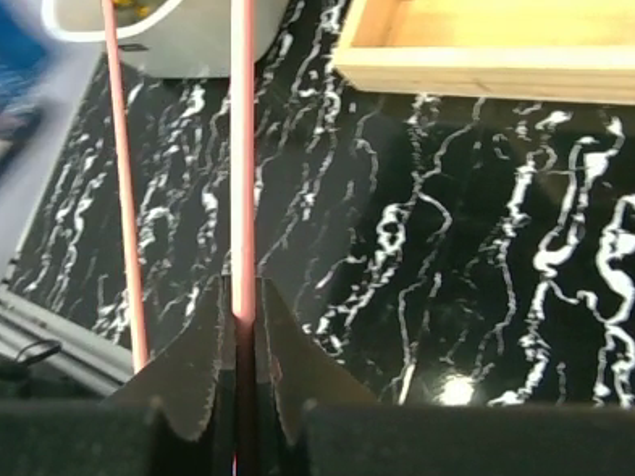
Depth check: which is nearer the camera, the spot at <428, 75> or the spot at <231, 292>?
the spot at <231, 292>
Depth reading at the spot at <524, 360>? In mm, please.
451 mm
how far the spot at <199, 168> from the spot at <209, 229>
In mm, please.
80 mm
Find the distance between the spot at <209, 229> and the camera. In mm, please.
651 mm
